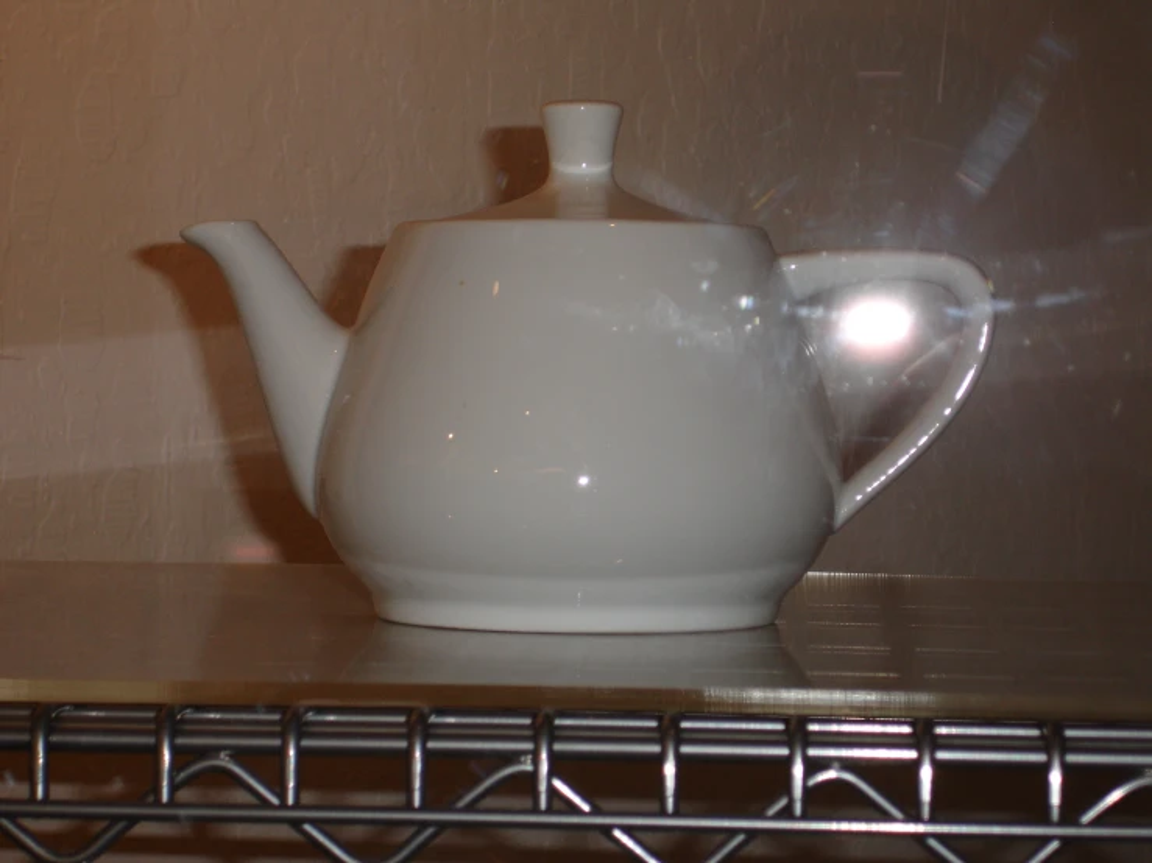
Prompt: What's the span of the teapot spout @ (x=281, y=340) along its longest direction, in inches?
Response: 4.0 in

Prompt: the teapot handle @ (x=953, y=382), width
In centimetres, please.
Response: 7.1 cm

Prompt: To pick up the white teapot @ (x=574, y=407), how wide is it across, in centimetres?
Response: 21.9 cm

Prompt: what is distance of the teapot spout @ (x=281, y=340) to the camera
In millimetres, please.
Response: 736 mm

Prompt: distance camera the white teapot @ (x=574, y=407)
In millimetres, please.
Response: 686 mm

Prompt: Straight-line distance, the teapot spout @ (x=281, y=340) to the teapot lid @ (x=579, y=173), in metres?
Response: 0.116 m

